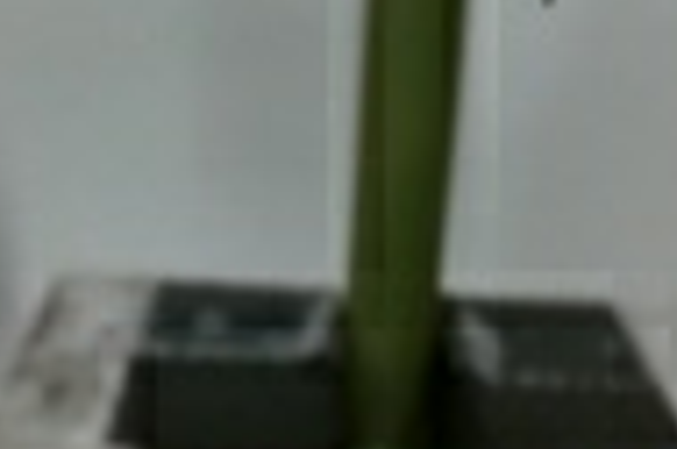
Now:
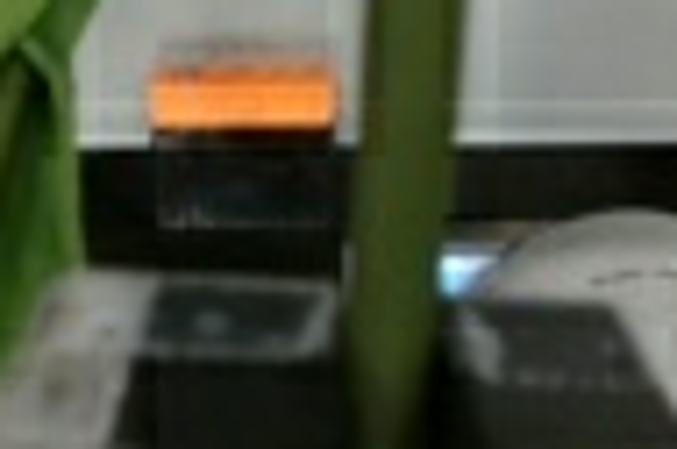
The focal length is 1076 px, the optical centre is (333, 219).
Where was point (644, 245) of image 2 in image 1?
out of view
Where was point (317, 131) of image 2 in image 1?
out of view
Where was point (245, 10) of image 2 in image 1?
out of view
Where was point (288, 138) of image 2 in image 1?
out of view
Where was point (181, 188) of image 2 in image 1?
out of view
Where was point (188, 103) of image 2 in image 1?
out of view
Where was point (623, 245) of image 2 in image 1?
out of view
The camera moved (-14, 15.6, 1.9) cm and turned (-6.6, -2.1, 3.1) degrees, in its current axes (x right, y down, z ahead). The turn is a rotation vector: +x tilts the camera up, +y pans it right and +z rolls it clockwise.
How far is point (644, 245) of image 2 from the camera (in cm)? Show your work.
Same point in image 1: out of view, so can't triangulate
Depth by eye ≈ 46.8 cm
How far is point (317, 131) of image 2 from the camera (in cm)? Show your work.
Same point in image 1: out of view, so can't triangulate
Depth by eye ≈ 34.1 cm
